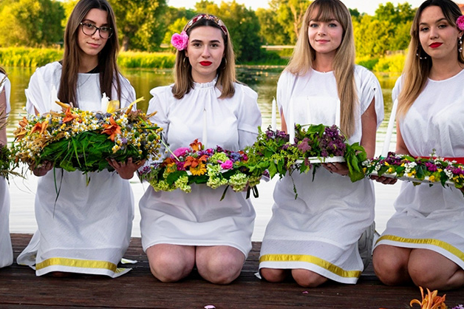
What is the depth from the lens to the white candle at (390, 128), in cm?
450.0
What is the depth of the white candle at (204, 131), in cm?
482.0
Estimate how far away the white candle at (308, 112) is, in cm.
465.2
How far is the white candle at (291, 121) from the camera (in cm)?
446.9
